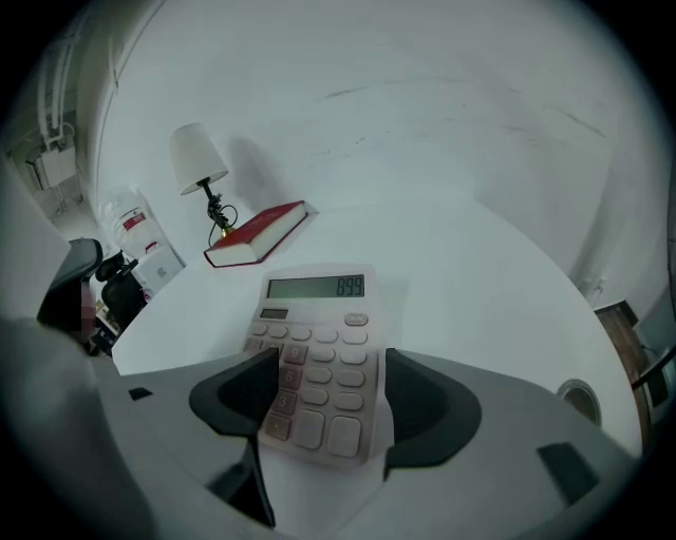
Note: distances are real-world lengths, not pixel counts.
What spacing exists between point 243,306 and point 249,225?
26.3 centimetres

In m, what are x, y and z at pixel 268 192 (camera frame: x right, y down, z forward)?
(-0.217, -0.251, 0.463)

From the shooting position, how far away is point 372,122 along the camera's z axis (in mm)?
292

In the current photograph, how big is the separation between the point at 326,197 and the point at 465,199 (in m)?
0.382

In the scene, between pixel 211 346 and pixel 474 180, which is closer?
pixel 211 346

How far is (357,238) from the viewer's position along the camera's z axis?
0.290 meters

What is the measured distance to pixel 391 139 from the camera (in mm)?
306

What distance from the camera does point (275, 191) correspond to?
0.458 meters

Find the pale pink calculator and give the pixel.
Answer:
(317, 359)

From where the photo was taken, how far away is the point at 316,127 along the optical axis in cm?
32.3

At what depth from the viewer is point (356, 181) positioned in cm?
39.1

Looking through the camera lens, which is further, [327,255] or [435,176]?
[435,176]

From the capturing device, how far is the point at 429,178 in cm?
33.6

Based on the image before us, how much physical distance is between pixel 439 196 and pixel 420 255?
26.6 centimetres

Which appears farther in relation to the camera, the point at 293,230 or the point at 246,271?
the point at 293,230

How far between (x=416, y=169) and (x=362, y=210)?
17.4 cm

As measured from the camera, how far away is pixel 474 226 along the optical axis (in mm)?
235

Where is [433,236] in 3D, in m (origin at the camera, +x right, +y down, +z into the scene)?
(0.164, -0.056, 0.240)
